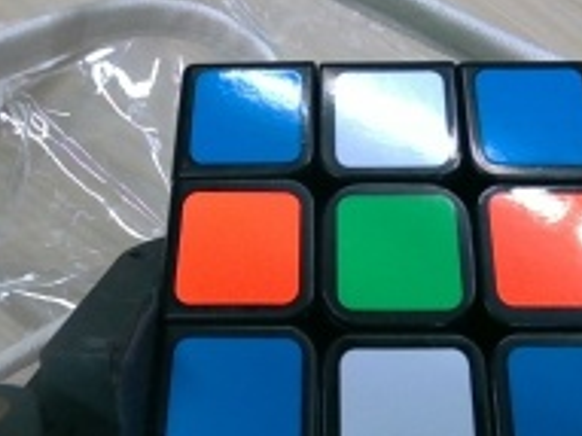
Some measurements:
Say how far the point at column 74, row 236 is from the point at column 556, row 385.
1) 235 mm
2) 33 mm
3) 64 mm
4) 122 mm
1
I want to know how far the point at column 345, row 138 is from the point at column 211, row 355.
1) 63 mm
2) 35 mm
2
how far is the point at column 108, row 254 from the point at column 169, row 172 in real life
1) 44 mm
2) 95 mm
1
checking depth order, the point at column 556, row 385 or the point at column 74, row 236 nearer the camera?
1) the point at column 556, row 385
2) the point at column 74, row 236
1
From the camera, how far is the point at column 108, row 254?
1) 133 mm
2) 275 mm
2
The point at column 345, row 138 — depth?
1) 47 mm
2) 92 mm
2
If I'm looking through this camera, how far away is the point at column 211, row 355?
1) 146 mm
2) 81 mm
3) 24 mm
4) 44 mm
2
